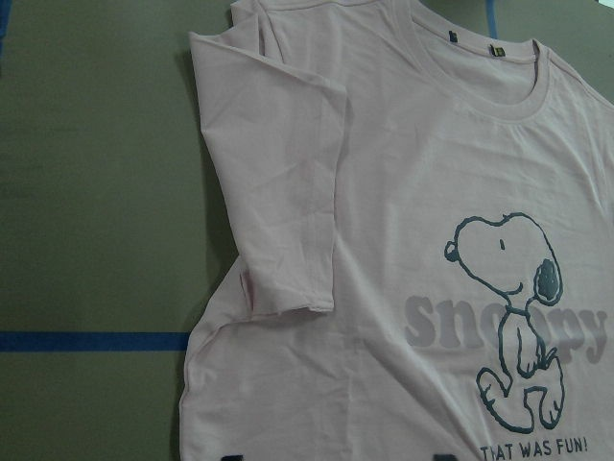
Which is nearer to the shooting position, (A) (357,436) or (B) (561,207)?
(A) (357,436)

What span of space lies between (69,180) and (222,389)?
14.5 centimetres

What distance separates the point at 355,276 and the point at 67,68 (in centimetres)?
22.1

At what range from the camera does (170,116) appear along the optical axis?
0.284 m

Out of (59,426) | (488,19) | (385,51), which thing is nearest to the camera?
(59,426)

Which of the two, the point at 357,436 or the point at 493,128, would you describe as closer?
the point at 357,436

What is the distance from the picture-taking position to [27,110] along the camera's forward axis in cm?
25.2

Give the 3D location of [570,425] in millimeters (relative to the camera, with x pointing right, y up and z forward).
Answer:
(203, -149, 342)

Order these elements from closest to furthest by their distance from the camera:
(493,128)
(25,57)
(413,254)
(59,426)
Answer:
(59,426), (25,57), (413,254), (493,128)

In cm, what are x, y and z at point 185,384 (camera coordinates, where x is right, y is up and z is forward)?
(-6.6, -8.2, 24.3)

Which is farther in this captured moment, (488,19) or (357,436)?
(488,19)

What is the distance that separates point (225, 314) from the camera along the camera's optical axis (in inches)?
10.29

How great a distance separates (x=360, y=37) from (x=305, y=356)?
258 mm

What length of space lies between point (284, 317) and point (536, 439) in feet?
0.702

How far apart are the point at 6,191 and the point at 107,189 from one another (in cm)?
5.0

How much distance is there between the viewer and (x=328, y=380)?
27.7 centimetres

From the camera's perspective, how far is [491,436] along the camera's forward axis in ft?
1.025

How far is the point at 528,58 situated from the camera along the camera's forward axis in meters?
0.451

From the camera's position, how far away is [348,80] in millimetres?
351

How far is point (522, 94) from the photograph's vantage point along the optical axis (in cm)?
43.2

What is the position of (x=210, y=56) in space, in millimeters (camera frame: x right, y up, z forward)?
(-67, 122, 307)

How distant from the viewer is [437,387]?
305mm

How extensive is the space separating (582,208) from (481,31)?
19.6cm
